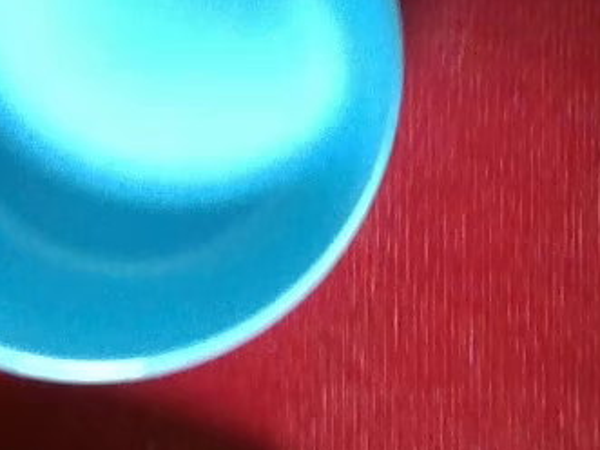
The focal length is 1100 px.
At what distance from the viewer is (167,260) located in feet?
0.817

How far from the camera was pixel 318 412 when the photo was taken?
10.50 inches

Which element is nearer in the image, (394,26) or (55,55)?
(394,26)

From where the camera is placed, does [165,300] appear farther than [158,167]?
No

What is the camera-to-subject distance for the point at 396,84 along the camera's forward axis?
21.6 cm

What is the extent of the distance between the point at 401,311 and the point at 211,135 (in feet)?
0.204

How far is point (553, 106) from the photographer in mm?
263

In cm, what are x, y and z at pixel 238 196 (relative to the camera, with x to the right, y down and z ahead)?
(-1.4, -0.7, 25.5)

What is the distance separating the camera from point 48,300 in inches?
8.99

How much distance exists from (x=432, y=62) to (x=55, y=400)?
12.0 centimetres

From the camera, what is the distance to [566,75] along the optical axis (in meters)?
0.262

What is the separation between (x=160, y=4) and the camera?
0.254 meters

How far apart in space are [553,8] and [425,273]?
0.070 m

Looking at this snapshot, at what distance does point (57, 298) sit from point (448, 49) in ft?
0.354

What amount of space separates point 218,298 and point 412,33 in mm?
83

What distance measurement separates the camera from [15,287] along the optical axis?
0.229 metres

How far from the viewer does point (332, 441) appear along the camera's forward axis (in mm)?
267

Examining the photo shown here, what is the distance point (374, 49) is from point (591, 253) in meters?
0.078

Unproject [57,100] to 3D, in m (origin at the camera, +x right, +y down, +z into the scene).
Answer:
(-0.057, -0.029, 0.255)

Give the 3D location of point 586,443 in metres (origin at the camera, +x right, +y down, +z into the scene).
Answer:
(0.069, 0.052, 0.270)

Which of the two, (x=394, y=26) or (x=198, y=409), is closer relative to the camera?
(x=394, y=26)
